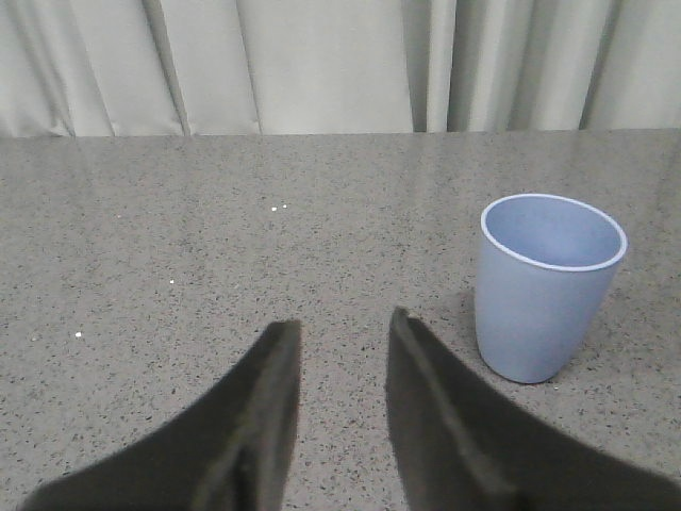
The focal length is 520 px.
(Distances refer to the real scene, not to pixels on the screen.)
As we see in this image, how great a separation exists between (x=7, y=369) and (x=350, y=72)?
45.7 centimetres

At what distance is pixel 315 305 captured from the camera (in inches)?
15.84

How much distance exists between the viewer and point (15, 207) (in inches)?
20.62

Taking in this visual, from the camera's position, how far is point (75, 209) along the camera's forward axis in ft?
1.704

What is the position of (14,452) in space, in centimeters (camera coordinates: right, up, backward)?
(-18.7, -12.6, -30.0)

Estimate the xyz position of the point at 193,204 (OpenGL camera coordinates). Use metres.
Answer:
(-0.149, 0.027, -0.526)

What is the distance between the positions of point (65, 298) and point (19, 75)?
35.2cm

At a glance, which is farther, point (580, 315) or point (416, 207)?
point (416, 207)

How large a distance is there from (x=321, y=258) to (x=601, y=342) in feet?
0.732

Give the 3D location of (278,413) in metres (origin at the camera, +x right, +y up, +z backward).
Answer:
(-0.011, -0.031, -0.088)

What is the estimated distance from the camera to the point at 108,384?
34.1cm

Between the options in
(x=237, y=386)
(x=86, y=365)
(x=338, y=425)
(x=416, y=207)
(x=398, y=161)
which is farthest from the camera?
(x=398, y=161)

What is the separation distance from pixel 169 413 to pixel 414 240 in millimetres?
252

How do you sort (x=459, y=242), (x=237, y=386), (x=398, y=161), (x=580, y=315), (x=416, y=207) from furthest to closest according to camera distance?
(x=398, y=161) > (x=416, y=207) > (x=459, y=242) > (x=580, y=315) > (x=237, y=386)

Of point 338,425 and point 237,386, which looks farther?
point 338,425

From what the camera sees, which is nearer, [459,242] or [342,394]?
[342,394]

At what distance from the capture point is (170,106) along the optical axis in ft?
2.099

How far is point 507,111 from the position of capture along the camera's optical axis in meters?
0.690

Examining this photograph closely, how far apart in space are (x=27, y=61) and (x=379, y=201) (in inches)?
17.49

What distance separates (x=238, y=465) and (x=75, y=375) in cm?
33.1

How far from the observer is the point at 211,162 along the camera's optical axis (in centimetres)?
60.3

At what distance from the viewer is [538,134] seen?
2.182 ft

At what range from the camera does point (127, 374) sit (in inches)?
13.70
